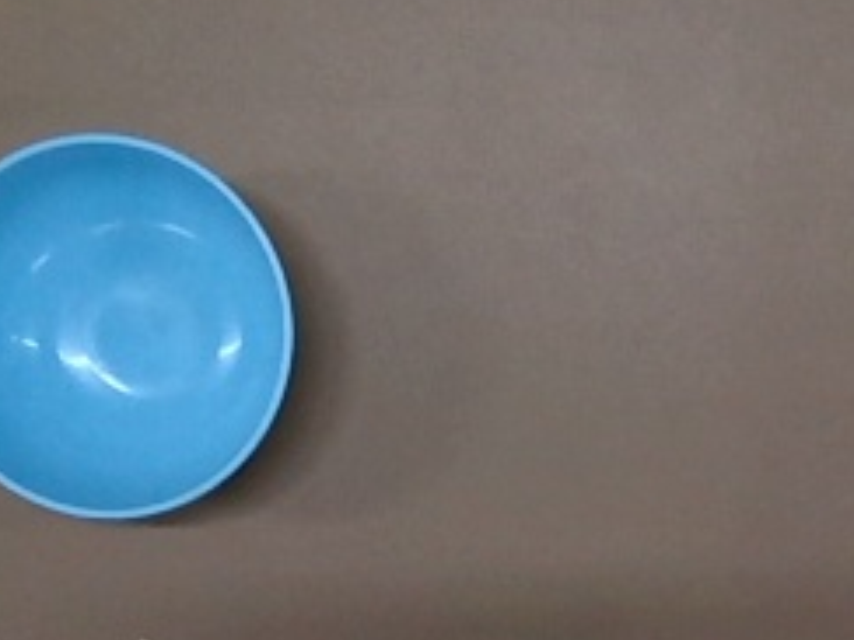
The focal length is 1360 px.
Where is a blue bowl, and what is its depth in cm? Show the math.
Pixel: (103, 313)
Opposite edges: (105, 134), (105, 515)
Apparent size = 515 - 134 = 381 px
Actual size ≈ 13.6 cm
Distance from the camera = focal length × actual size / apparent size = 1360 × 13.6 / 381 = 48.5 cm
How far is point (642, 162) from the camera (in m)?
0.514
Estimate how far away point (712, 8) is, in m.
0.506
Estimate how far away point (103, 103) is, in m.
0.515
